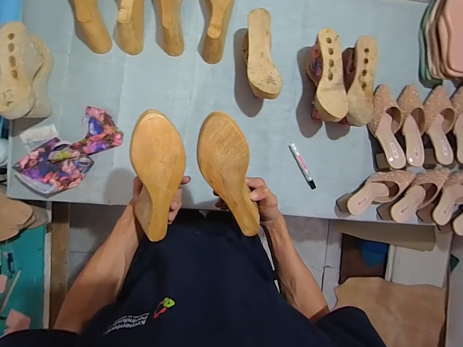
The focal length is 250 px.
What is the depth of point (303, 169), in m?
0.74
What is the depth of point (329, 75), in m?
0.65
